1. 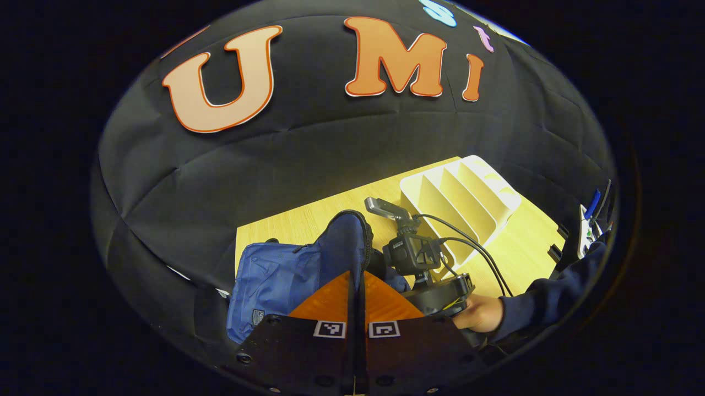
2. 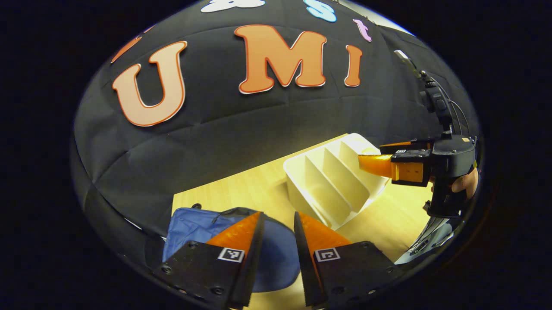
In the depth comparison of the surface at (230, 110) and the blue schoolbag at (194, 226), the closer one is the blue schoolbag at (194, 226).
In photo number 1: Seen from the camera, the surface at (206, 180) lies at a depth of 408 mm.
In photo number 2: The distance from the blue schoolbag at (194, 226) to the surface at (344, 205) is 445 mm.
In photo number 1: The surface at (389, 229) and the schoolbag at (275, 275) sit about 360 mm from each other.
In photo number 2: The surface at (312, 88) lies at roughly 504 mm from the camera.
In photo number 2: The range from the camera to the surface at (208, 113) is 413 mm.
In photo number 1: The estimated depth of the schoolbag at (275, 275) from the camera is 333 mm.
